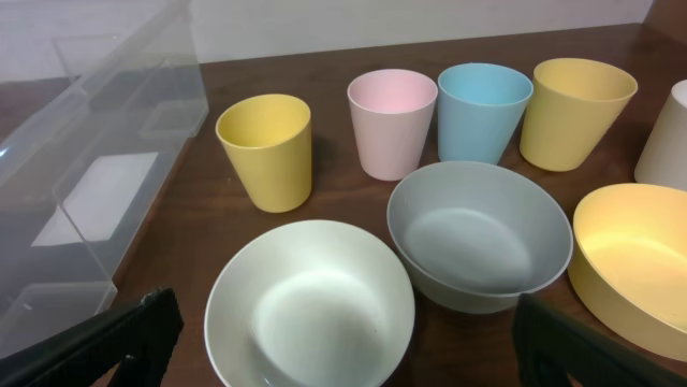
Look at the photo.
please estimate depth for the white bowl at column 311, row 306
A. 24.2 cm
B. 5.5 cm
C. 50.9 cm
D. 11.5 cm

A

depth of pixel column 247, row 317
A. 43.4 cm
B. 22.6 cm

B

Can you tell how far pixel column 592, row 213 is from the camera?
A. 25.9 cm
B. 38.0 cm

A

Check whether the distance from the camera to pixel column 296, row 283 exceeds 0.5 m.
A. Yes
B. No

B

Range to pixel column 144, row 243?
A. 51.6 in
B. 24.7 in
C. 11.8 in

C

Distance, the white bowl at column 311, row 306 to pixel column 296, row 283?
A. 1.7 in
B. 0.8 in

B

